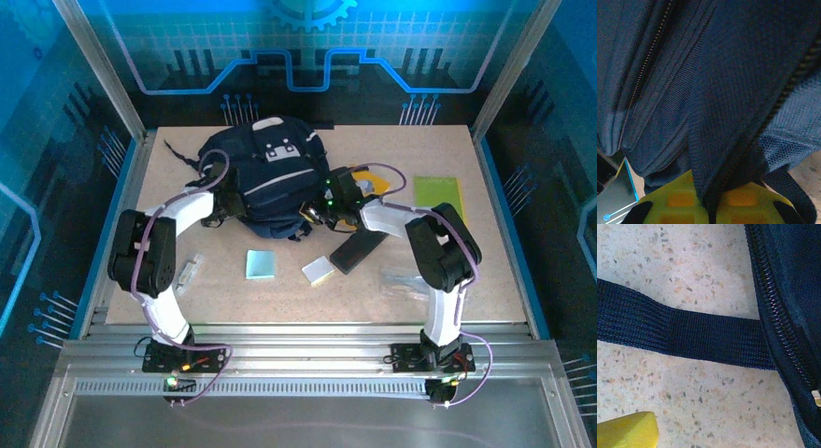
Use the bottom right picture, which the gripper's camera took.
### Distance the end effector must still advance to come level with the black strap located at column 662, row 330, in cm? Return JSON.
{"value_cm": 4.3}

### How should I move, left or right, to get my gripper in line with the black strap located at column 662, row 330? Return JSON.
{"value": "left"}

